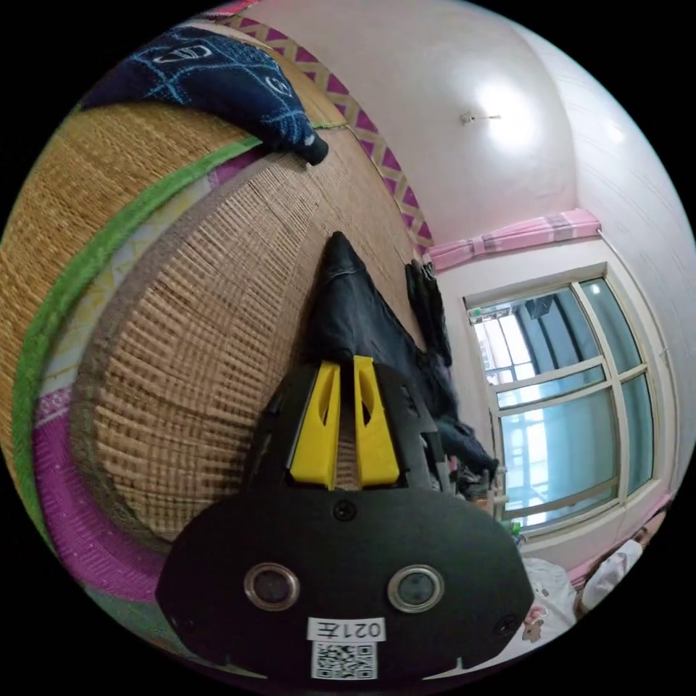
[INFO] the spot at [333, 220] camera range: 36 centimetres
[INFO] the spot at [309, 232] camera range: 27 centimetres
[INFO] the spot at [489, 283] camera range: 196 centimetres
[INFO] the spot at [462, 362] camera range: 186 centimetres
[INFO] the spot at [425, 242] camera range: 245 centimetres
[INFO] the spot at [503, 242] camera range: 185 centimetres
